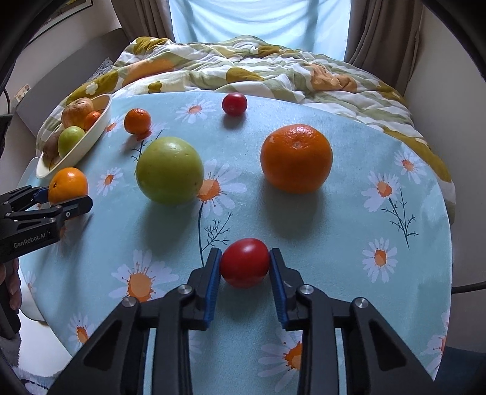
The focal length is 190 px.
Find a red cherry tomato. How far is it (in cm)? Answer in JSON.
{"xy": [244, 262], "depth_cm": 10.5}
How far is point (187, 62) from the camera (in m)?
0.658
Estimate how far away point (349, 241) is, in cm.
13.4
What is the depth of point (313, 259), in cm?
13.0
